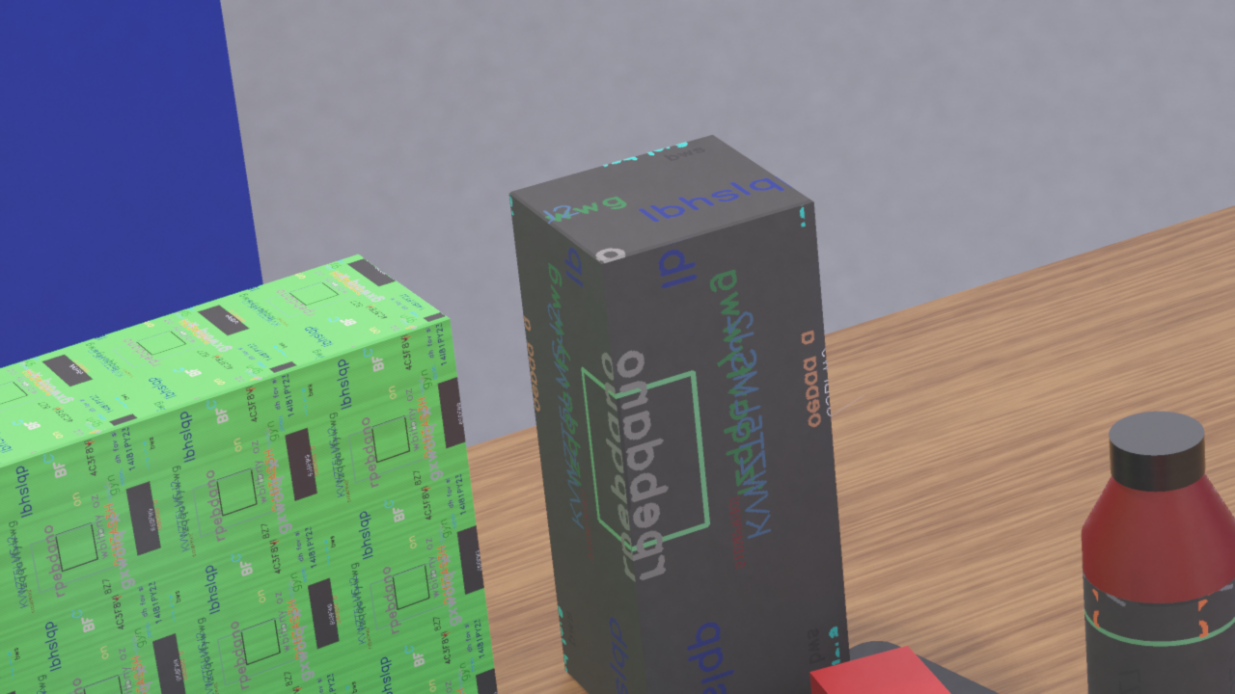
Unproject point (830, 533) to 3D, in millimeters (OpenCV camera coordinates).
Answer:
(71, 63, 1239)

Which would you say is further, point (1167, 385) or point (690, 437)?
point (1167, 385)

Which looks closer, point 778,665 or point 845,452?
point 778,665

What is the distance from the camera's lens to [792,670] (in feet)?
4.11

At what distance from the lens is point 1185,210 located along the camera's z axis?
10.630 feet

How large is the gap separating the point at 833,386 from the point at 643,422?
0.30 metres

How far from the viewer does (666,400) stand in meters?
1.19

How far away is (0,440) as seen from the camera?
1054mm

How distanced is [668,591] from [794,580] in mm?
48

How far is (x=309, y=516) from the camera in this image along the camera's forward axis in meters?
1.10

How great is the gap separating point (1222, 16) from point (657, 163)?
2501mm

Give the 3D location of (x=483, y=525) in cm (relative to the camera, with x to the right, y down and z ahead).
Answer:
(-5.1, 6.8, 140.1)

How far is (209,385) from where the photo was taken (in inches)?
42.30

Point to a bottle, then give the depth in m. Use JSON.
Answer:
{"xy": [1159, 566], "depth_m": 1.160}

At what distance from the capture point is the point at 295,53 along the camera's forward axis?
379.6 centimetres

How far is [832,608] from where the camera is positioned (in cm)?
125.1

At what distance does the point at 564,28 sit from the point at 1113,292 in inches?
90.19

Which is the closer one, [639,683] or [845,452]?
[639,683]
